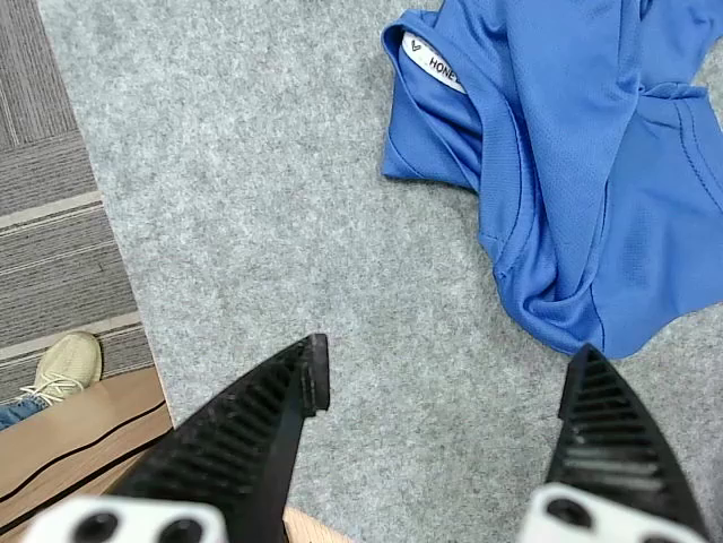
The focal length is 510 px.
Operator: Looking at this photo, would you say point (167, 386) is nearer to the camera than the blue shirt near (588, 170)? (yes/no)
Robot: no
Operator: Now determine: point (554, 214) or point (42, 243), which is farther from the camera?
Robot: point (42, 243)
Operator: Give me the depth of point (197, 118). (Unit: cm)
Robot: about 26.1 cm
